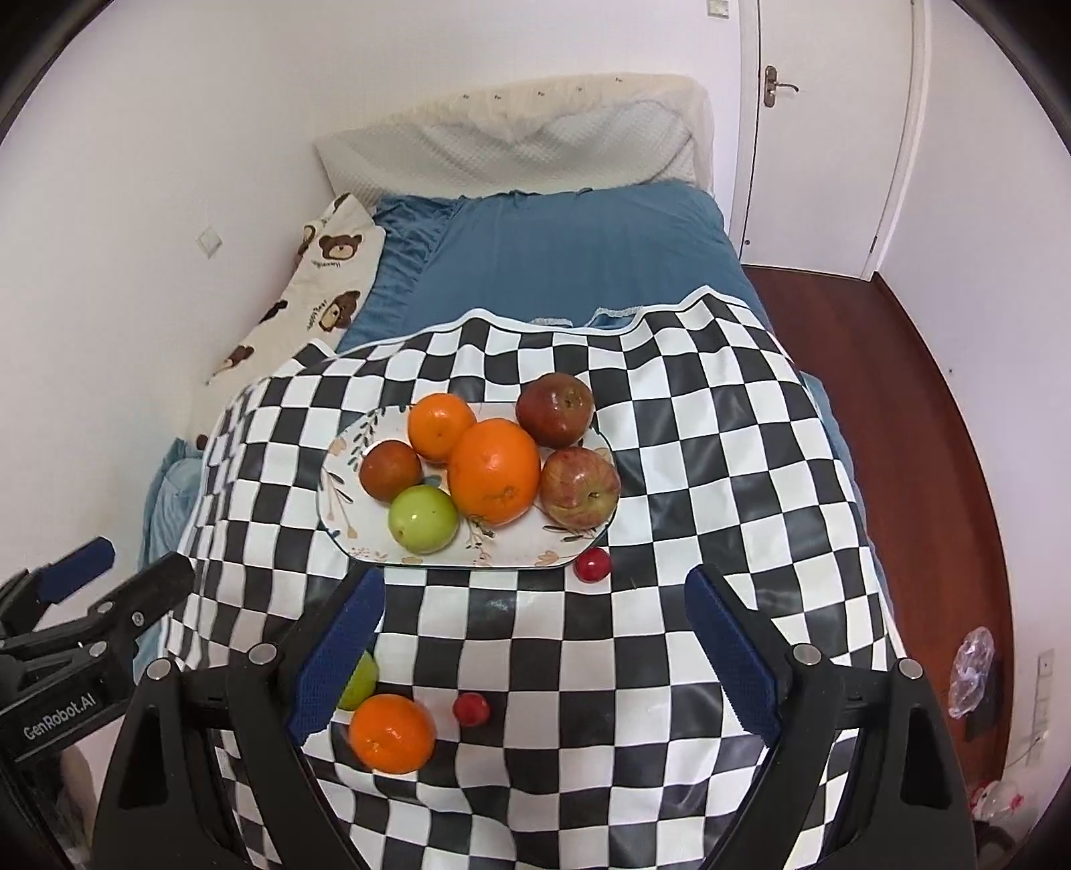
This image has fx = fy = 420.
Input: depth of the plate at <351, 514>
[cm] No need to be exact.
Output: 36 centimeters
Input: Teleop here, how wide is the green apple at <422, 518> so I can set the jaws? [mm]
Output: 55 millimeters
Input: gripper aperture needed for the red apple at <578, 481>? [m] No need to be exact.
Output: 0.06 meters
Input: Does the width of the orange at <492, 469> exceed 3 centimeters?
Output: yep
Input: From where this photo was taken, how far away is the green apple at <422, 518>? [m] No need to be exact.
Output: 0.31 meters
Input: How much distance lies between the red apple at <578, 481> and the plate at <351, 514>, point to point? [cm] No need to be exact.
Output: 21 centimeters
